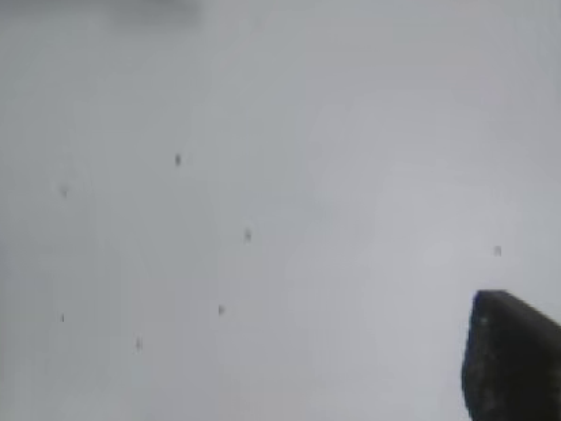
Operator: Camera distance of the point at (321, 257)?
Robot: Looks like 279 mm.
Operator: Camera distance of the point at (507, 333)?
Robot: Looks like 112 mm.
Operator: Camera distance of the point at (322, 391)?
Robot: Looks like 296 mm.
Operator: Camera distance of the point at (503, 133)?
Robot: Looks like 270 mm.
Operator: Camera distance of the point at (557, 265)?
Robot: Looks like 286 mm.
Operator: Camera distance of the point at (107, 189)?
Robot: Looks like 264 mm.
